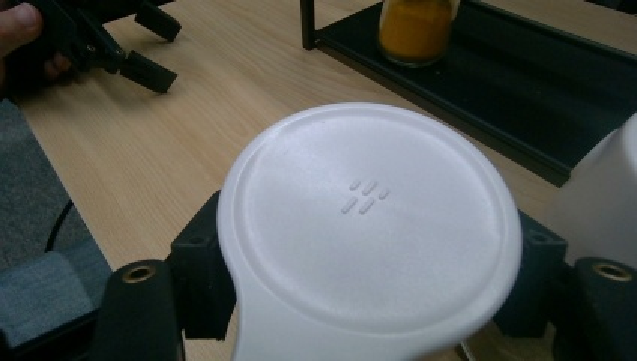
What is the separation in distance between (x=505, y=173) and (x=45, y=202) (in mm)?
1185

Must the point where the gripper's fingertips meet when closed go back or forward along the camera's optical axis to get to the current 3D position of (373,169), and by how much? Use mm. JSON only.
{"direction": "back", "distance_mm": 48}

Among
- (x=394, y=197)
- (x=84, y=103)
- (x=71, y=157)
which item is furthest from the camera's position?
(x=84, y=103)

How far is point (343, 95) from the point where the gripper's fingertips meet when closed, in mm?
203

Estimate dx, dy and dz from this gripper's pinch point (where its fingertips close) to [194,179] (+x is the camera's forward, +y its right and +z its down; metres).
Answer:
(0.122, -0.097, -0.009)

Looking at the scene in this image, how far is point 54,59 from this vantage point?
0.29 m

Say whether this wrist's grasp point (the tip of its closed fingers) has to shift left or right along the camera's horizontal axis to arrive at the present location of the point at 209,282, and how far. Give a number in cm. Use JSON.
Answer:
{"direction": "left", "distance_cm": 3.3}

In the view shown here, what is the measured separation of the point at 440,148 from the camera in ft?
0.22

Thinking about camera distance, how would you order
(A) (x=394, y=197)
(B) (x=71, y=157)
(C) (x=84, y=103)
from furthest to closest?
(C) (x=84, y=103) → (B) (x=71, y=157) → (A) (x=394, y=197)

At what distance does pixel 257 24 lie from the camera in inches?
14.97

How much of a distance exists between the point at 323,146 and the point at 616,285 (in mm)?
61

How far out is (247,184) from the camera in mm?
62

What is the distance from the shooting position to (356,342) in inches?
1.82

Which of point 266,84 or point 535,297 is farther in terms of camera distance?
point 266,84

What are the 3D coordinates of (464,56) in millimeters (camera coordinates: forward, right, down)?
(313, 143, -121)

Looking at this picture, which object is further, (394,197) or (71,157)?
(71,157)

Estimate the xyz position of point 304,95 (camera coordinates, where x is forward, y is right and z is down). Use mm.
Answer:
(296, -12, -78)

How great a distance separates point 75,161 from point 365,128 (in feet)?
0.86

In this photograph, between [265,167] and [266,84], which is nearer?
[265,167]

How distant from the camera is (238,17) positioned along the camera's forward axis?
0.39 meters

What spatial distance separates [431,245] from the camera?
5.5cm

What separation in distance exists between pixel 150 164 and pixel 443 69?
26.2 cm

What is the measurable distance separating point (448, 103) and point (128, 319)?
26.2 cm

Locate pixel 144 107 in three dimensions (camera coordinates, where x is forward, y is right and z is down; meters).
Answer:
(0.285, -0.151, -0.065)

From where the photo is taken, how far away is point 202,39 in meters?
0.36

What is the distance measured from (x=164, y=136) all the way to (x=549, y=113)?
1.018 feet

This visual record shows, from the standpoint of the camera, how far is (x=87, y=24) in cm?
25.2
